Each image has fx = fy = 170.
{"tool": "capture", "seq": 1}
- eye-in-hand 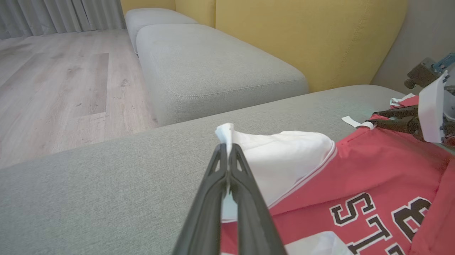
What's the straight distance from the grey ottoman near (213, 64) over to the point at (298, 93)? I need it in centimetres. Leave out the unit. 33.7
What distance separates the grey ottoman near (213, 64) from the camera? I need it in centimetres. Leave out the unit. 61.3
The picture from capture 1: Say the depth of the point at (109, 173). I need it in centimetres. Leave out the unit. 23.2
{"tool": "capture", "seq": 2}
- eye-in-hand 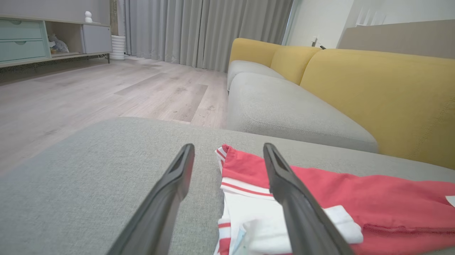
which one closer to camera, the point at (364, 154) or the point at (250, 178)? point at (250, 178)
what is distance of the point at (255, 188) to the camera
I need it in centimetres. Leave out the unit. 21.4
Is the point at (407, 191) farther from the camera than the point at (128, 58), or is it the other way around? point at (128, 58)
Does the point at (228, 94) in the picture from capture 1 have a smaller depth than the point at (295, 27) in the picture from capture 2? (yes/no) Yes.
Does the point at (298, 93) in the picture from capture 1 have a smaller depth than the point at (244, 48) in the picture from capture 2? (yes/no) Yes.
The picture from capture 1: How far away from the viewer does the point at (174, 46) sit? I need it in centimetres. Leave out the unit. 76.1
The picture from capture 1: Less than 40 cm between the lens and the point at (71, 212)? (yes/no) Yes.
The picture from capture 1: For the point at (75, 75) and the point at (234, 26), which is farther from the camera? point at (75, 75)
